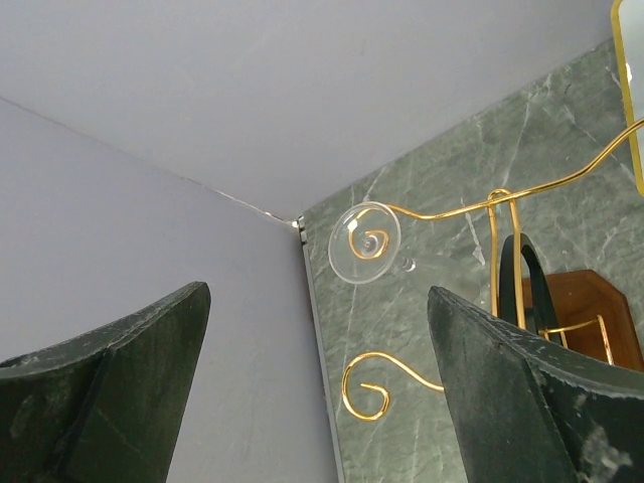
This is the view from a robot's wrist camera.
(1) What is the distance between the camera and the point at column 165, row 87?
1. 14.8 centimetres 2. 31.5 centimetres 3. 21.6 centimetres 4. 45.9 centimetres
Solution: 4
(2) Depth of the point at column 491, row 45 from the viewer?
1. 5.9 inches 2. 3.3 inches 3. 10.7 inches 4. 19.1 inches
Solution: 4
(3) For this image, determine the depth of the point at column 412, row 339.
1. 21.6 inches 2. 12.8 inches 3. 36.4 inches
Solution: 1
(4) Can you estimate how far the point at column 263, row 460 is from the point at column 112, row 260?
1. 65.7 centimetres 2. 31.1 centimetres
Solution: 2
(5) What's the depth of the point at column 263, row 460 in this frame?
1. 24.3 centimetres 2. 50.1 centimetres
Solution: 2
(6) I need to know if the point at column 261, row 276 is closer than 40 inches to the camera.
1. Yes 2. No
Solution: 1
